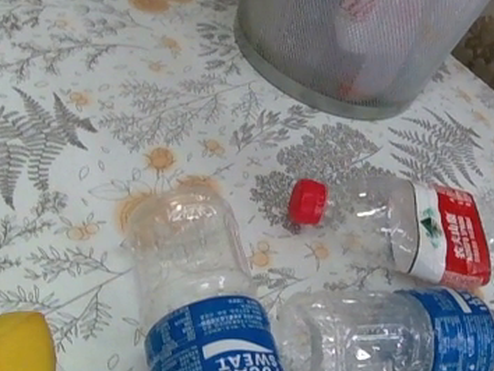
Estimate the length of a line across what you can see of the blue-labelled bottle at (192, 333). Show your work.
True size ≈ 6.1 cm
Endpoints: (145, 342), (269, 321)
Size in pixels = √((269 − 145)² + (342 − 321)²) = 126 px
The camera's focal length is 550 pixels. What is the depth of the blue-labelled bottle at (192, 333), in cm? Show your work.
Distance = focal length × true size / size in pixels = 550 × 6.1 / 126 = 26.6 cm
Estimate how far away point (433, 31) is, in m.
0.470
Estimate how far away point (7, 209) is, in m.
0.329
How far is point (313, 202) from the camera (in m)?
0.376
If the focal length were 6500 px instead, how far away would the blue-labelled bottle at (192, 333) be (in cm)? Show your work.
Distance = focal length × true size / size in pixels = 6500 × 6.1 / 126 = 314.7 cm
